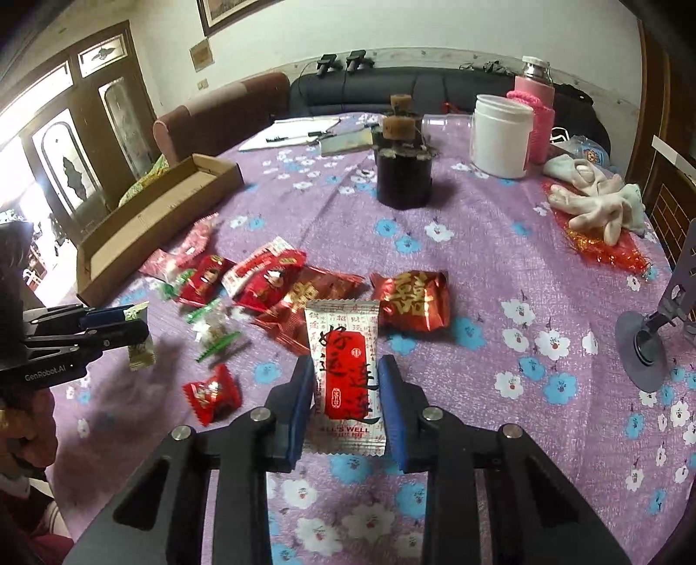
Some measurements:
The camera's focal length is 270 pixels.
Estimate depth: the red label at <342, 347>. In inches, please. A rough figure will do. Its depth is about 5 inches.
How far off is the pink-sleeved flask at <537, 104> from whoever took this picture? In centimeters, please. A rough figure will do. 24 centimeters or so.
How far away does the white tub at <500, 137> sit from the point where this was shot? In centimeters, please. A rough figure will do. It's roughly 25 centimeters from the lens.
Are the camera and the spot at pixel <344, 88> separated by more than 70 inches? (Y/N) N
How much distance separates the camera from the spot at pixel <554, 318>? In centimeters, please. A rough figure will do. The spot at pixel <554, 318> sits about 15 centimeters away.
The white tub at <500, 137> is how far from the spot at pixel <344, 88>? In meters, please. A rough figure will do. Best guess: 1.30 meters.
